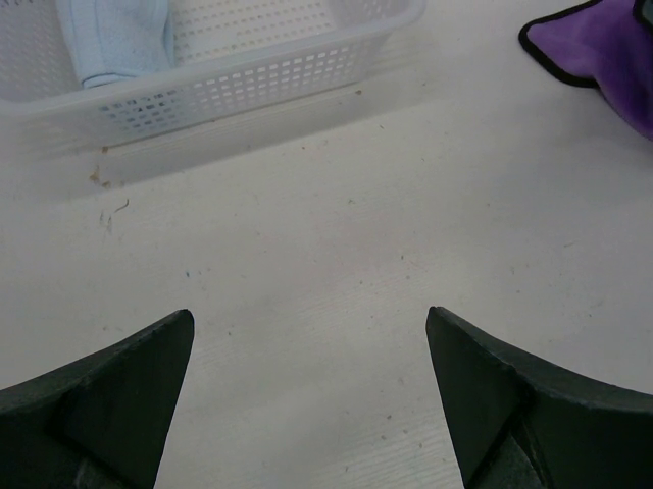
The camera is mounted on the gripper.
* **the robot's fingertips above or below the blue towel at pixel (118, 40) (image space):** below
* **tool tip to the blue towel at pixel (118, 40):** 12.2 inches
